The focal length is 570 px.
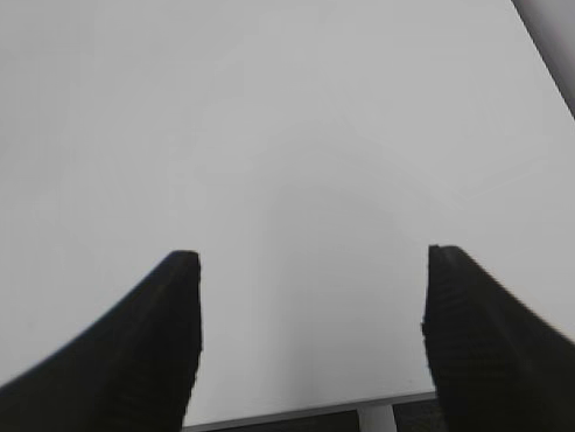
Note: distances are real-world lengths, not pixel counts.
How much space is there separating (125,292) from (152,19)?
27.3 centimetres

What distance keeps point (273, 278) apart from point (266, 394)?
71mm

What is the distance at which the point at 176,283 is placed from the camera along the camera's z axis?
10.3 cm

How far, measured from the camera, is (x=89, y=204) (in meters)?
0.413

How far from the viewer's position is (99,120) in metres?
0.456

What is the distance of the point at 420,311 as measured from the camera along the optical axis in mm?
360

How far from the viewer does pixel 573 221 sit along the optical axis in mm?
390

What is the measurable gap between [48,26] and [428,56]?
340mm

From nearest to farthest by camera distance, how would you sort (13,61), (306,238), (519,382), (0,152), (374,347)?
(519,382) → (374,347) → (306,238) → (0,152) → (13,61)

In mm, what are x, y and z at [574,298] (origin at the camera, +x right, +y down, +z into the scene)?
(182, 52, 361)

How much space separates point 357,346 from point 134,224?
0.172 m

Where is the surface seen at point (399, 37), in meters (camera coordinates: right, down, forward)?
(0.100, -0.159, 0.499)

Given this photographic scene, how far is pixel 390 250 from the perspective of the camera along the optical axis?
1.258 ft

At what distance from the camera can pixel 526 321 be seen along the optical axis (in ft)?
0.287

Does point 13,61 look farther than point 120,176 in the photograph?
Yes

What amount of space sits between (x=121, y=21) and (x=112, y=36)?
2.2 cm

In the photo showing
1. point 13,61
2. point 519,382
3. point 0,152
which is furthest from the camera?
point 13,61

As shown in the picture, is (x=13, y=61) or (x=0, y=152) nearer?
(x=0, y=152)

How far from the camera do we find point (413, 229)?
0.392m

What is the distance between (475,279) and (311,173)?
0.323 m

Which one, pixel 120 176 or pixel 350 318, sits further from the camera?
pixel 120 176

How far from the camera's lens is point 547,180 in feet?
1.345

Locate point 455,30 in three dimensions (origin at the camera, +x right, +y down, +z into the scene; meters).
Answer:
(0.152, -0.167, 0.502)
